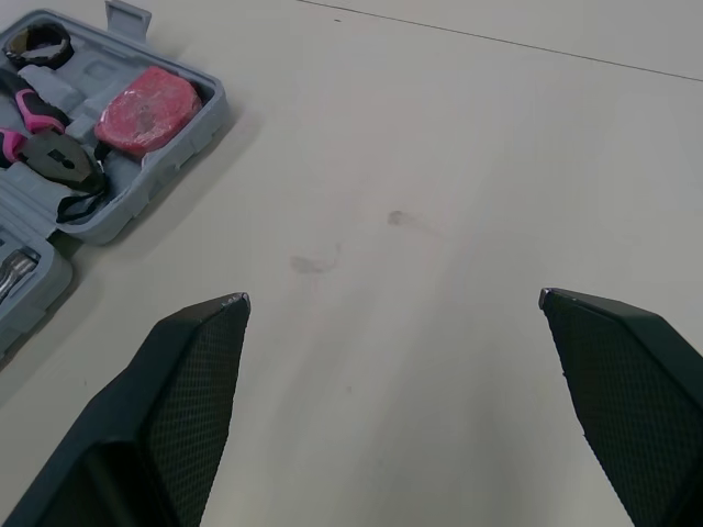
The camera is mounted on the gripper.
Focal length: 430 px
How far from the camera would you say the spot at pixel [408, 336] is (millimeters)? Around 186 mm
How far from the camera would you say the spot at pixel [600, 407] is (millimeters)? Around 79 mm
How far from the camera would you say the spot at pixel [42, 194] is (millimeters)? Around 232 mm
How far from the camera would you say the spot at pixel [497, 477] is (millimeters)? Around 144 mm
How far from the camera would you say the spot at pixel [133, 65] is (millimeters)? Around 283 mm
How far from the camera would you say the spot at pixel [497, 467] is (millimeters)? Around 146 mm
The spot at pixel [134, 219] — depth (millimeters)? Around 237 mm
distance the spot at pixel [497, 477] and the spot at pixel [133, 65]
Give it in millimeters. Around 313 mm
